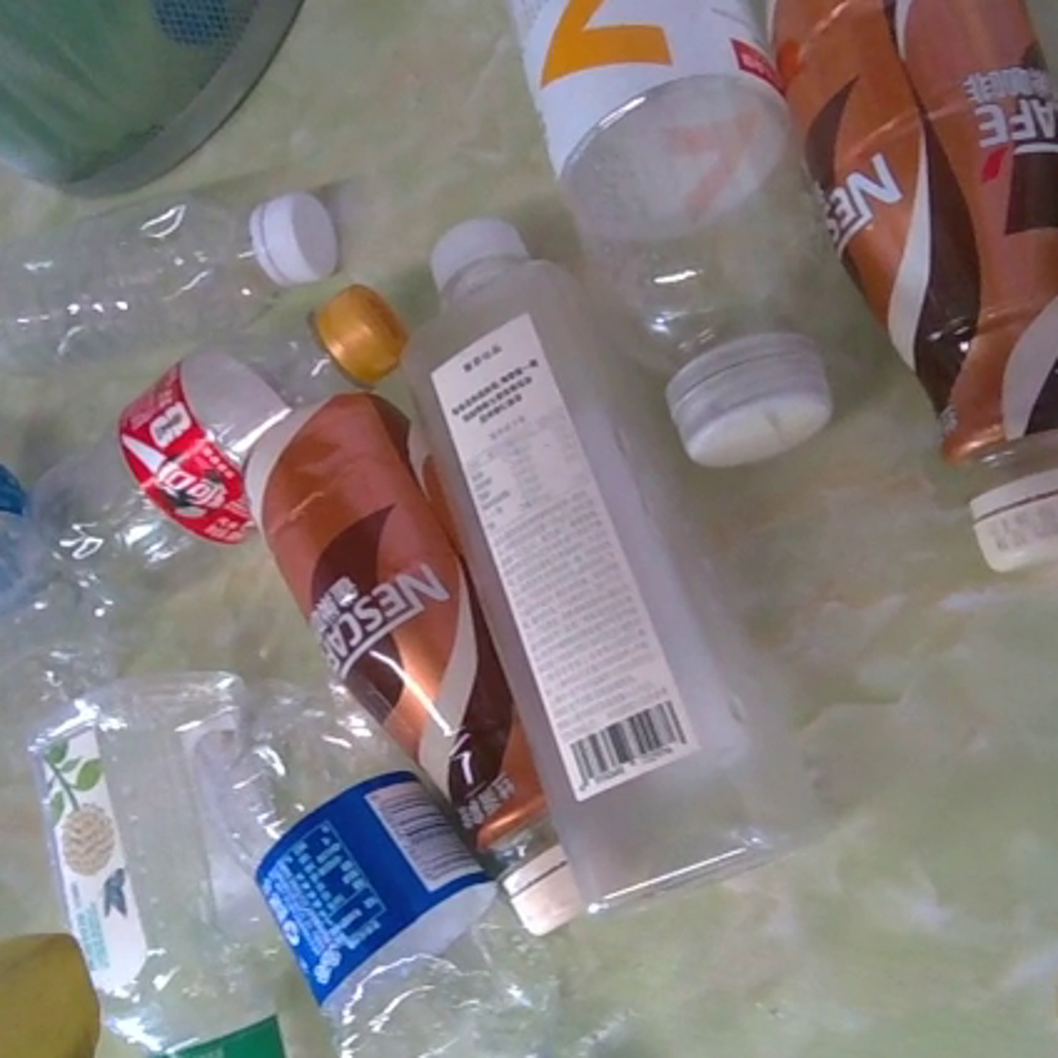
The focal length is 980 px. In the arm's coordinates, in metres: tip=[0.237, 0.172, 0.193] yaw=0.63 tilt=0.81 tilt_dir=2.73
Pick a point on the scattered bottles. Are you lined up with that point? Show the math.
Scattered bottles: at (550, 615)
Where the gripper would land if it went straight down: (904, 873)
Offset right in the picture: about -0.067 m
Offset up in the picture: about 0.064 m
Picture right, in the arm's axes = (cos(yaw), sin(yaw)) = (cos(0.63), sin(0.63)) = (0.808, 0.589)
Picture up, in the arm's axes = (-sin(yaw), cos(yaw)) = (-0.589, 0.808)
Move = offset right * picture right + offset up * picture up = -0.067 * (0.808, 0.589) + 0.064 * (-0.589, 0.808) = (-0.092, 0.012) m
Goal = tip + move = (0.237, 0.172) + (-0.092, 0.012) = (0.145, 0.184) m
Length of the move = sqrt((-0.092)^2 + 0.012^2) = 0.093 m
Lined up (within 0.02 m)? 0.093 >= 0.02, so no
